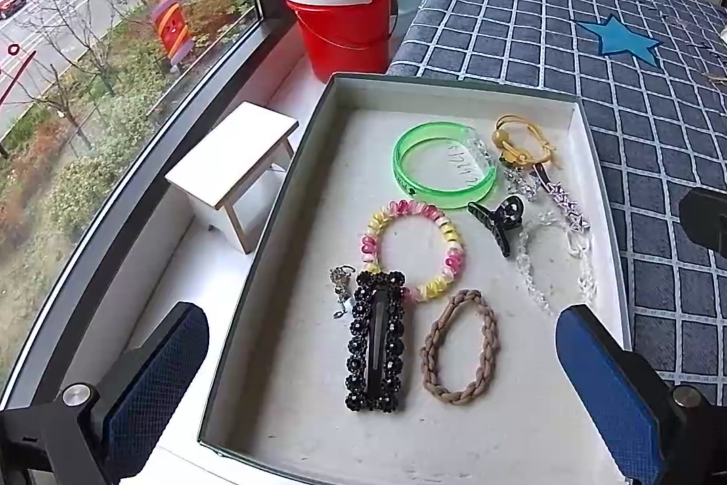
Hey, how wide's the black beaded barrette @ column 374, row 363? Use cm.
Close to 2.7 cm.
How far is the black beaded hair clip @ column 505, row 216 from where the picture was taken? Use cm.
Approximately 25.4 cm.
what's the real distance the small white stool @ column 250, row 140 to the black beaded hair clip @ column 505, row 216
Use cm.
Straight line: 73.1 cm.
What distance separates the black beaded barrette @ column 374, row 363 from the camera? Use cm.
20.4 cm, roughly.
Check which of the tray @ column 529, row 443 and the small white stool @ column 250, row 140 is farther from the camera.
The small white stool is further.
